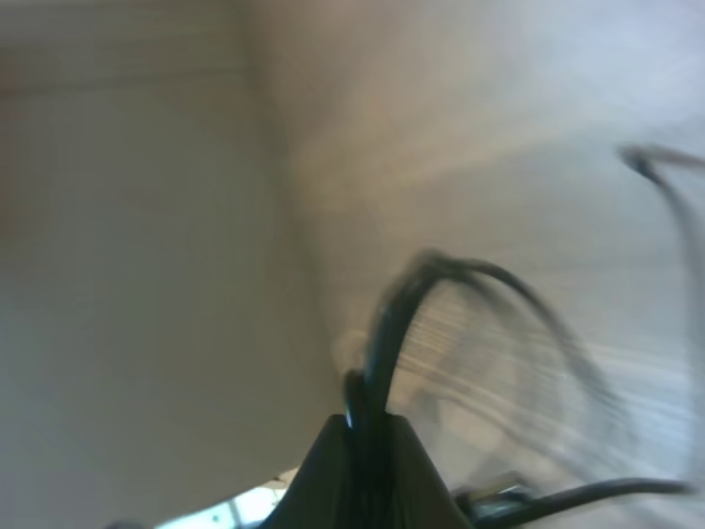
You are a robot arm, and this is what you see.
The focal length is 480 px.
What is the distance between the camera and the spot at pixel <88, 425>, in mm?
697 mm.

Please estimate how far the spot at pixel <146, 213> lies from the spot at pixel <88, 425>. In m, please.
I'd say 0.317 m.

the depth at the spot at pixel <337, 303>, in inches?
The spot at pixel <337, 303> sits about 28.8 in away.

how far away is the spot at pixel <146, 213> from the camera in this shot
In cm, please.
That's 71.8 cm.

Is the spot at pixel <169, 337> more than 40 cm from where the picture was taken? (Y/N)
Y

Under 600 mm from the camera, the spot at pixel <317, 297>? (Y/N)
N

